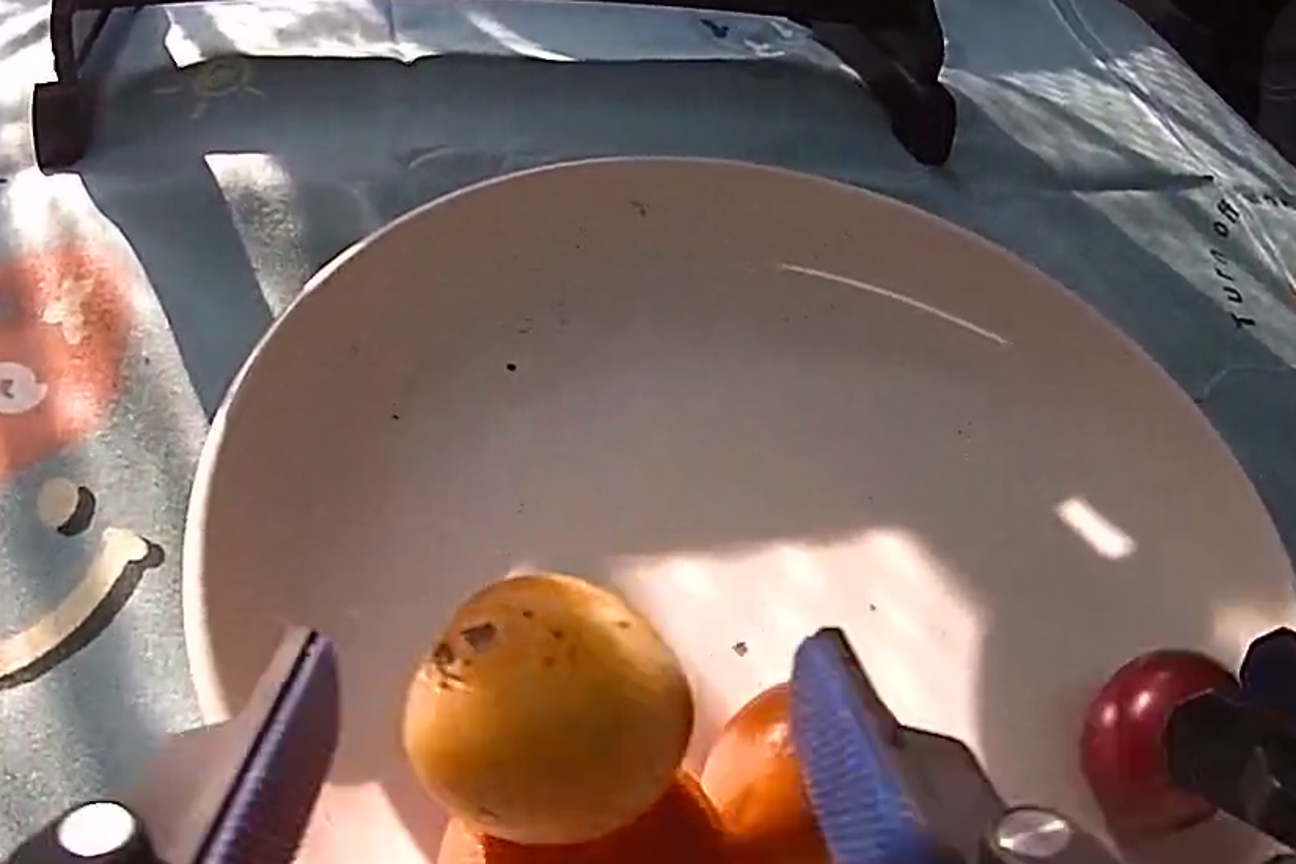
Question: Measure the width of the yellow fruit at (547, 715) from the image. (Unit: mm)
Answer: roughly 32 millimeters

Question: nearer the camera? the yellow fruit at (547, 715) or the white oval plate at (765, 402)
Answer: the yellow fruit

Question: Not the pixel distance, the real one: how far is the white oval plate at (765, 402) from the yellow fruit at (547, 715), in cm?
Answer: roughly 15.9 centimeters

